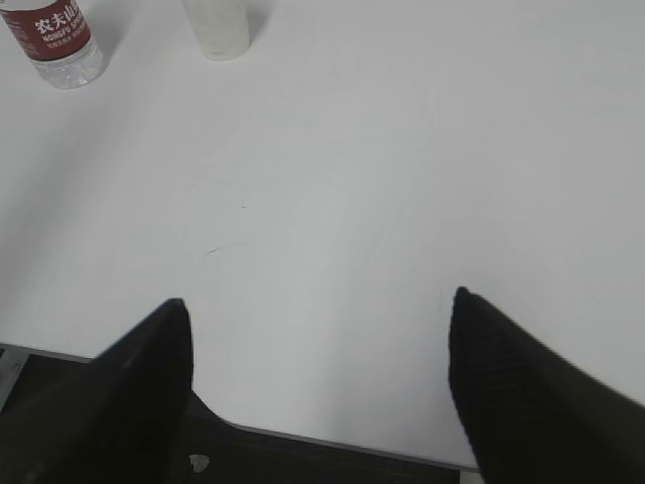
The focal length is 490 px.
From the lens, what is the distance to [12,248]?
402 mm

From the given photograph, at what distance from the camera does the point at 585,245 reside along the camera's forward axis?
0.375m

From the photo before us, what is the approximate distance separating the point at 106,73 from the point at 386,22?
0.984 ft

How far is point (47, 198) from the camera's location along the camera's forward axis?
0.428m

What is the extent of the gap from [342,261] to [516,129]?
204mm

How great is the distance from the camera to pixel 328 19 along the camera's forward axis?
54.8 cm

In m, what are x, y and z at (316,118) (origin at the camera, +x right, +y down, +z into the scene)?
(-0.007, -0.098, 0.464)

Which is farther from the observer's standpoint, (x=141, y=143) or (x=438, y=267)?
(x=141, y=143)

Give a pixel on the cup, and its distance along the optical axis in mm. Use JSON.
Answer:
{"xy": [217, 28], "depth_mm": 480}

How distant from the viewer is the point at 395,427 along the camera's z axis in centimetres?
31.2

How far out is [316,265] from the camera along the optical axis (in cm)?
37.8

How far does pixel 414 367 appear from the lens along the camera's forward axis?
0.332 metres

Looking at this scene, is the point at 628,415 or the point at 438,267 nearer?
the point at 628,415

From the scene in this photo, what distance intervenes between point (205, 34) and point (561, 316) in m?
0.400

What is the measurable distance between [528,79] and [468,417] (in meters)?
0.443

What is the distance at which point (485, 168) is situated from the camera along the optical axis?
1.380 feet

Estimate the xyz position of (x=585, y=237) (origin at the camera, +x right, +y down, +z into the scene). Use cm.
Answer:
(19.8, 1.1, 37.9)

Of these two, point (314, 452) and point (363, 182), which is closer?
point (314, 452)
